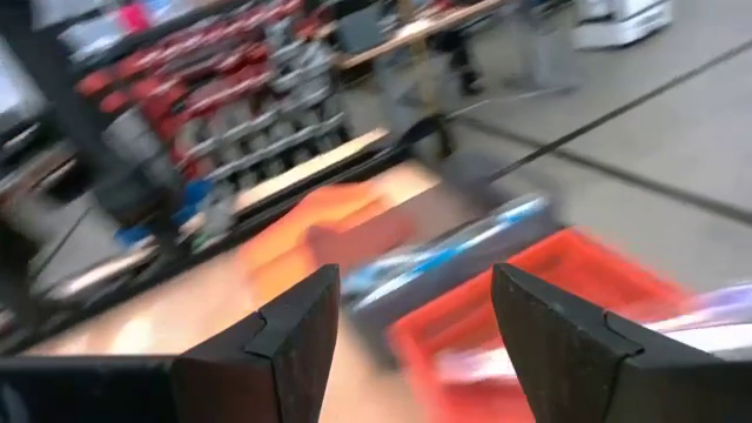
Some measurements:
Does the hand have to go higher or lower in its camera image to point at the orange bin located at x=450, y=324? down
Lateral shift needed to align the end effector with the orange bin located at x=450, y=324? right by 4.1 centimetres
